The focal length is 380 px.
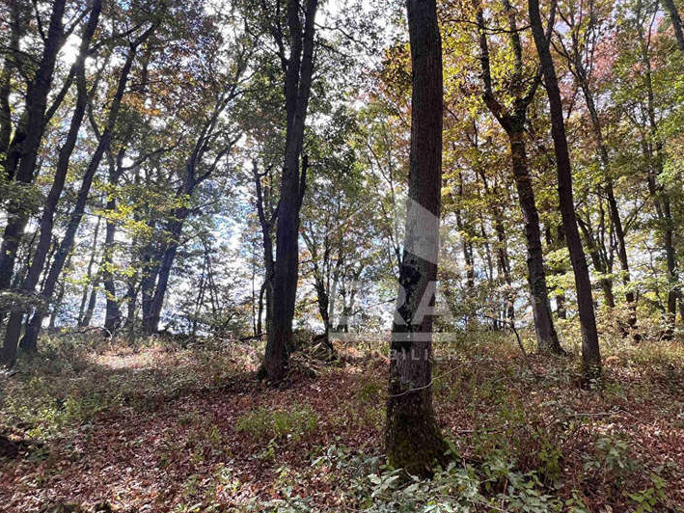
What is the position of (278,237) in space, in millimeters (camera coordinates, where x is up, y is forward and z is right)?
(490, 11025, -1647)

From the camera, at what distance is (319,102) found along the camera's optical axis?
1318cm

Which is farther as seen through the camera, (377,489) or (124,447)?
(124,447)

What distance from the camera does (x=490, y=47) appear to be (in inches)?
463

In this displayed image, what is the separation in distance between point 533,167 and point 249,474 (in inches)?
407

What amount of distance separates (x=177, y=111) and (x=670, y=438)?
2077 centimetres

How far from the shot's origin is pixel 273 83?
44.4 ft

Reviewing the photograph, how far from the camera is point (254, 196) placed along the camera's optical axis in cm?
2243

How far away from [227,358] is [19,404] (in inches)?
214

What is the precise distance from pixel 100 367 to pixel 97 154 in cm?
816

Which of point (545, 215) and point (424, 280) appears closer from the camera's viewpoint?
point (424, 280)

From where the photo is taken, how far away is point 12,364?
12955 millimetres

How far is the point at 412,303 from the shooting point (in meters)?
4.50

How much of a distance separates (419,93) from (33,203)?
12936 mm

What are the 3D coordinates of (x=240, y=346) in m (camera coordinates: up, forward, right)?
(-3.64, 15.74, -3.84)

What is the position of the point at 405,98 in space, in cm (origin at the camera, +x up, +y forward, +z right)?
(547, 1339, 235)

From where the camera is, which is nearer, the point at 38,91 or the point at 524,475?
the point at 524,475

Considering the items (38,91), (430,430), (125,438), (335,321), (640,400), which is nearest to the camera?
(430,430)

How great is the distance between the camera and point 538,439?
4.51 meters

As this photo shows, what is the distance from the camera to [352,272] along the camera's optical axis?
2404 cm

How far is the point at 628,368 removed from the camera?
7.83m

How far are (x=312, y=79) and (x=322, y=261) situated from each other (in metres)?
11.8

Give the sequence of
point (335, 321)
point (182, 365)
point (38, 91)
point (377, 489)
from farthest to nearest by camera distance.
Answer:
point (335, 321)
point (38, 91)
point (182, 365)
point (377, 489)
